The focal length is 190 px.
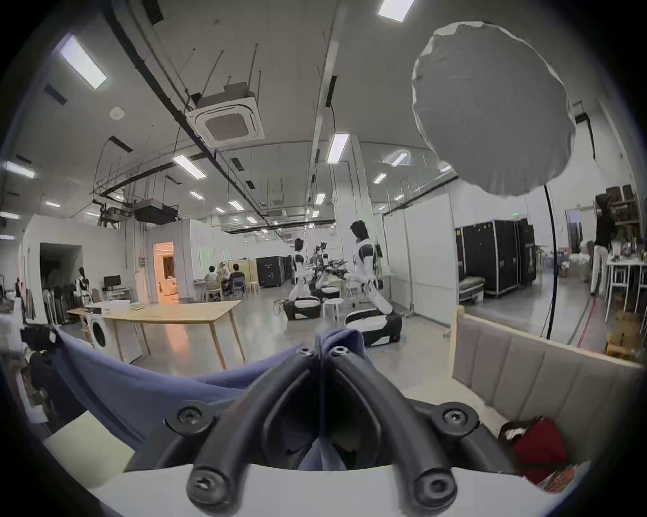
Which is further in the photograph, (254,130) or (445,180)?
(445,180)

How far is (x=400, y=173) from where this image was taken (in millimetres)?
7470

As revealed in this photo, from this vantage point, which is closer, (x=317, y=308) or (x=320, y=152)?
(x=317, y=308)

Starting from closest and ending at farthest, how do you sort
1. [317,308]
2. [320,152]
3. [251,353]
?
[251,353] < [317,308] < [320,152]

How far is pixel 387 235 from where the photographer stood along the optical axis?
3697mm

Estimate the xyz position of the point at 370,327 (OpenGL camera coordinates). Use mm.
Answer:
(547, -796, -2085)

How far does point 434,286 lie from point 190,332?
446.2 centimetres

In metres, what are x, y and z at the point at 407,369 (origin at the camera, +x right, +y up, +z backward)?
(0.801, -1.061, -1.523)

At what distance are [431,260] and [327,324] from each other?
1967 mm

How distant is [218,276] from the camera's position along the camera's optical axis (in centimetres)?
571.3

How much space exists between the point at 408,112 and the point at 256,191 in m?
7.331

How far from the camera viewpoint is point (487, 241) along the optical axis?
8.995ft

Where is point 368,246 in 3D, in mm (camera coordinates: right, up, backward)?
(506, 143, -2134)

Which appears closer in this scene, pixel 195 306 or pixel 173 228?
pixel 195 306

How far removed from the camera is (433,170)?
7090 mm

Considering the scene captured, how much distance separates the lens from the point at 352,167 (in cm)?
568.3

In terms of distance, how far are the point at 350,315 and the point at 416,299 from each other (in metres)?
1.224

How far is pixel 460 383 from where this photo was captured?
63.6cm

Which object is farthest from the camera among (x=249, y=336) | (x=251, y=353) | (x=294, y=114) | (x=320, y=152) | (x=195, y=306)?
(x=320, y=152)

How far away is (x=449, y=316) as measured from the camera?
2106 millimetres

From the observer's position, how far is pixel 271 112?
160.39 inches

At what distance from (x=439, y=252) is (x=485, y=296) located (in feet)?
6.341

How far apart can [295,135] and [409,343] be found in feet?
20.642
